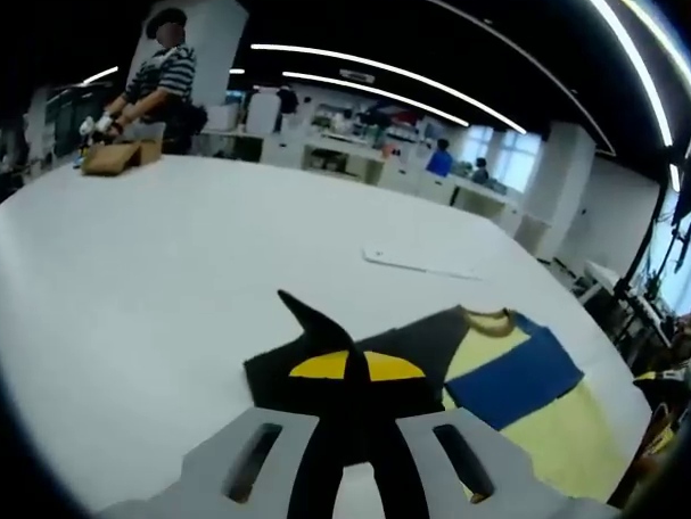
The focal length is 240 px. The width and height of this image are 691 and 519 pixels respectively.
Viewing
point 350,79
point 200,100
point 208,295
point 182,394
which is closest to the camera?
point 182,394

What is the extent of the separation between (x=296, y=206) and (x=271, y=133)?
1.843m

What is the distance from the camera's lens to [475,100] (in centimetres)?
389.3

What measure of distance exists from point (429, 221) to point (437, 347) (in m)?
0.538

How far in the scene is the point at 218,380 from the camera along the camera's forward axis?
180 millimetres

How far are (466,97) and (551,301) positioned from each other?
5419 mm

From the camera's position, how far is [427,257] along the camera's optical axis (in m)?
0.501

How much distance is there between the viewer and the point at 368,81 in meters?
5.019

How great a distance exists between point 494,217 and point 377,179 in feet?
5.208

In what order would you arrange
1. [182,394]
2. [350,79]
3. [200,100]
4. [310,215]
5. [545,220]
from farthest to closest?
[350,79]
[545,220]
[200,100]
[310,215]
[182,394]

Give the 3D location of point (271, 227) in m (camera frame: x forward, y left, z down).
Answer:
(0.457, 0.146, -0.063)

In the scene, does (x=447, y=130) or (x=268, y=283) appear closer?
(x=268, y=283)

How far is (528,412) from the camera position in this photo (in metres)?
0.190

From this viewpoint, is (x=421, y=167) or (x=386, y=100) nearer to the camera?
(x=421, y=167)

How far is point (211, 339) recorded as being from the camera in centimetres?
21.6

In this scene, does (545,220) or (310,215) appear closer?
(310,215)

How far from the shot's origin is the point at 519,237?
136.04 inches

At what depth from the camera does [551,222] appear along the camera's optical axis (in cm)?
286.5

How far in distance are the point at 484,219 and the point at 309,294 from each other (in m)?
1.020

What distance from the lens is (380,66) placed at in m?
3.802

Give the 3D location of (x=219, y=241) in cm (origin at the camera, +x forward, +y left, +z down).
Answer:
(37.0, 21.5, -2.8)

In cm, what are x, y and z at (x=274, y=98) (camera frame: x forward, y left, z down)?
(181.7, 67.4, -148.5)

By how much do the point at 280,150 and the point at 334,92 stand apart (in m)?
4.620
